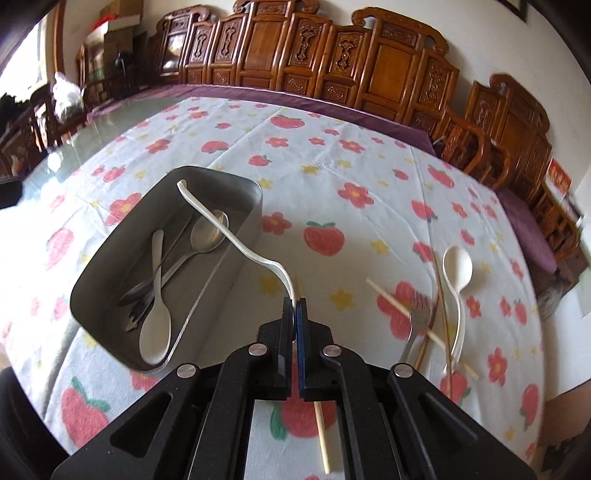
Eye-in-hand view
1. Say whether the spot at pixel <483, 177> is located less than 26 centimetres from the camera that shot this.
No
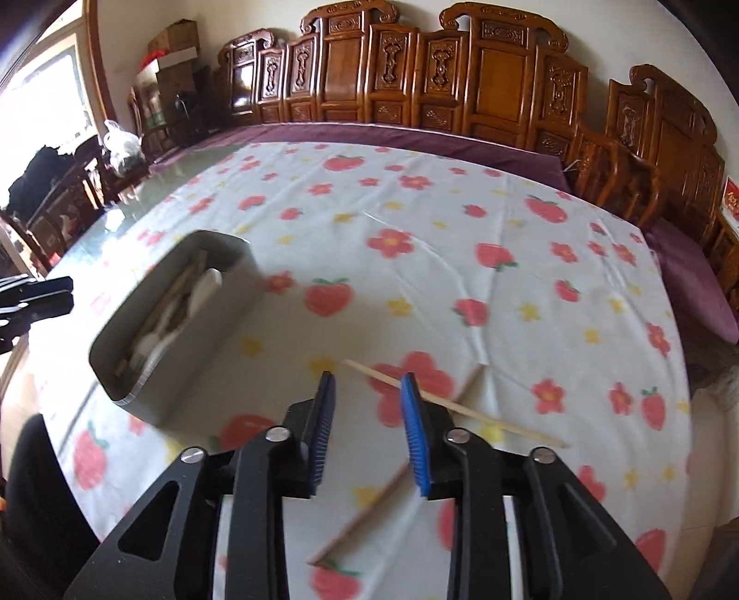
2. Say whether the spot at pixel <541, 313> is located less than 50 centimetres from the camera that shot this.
Yes
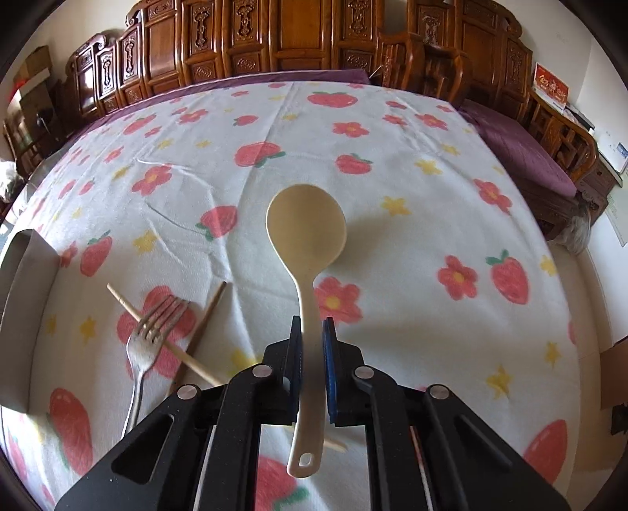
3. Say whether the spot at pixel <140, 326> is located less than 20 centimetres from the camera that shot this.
Yes
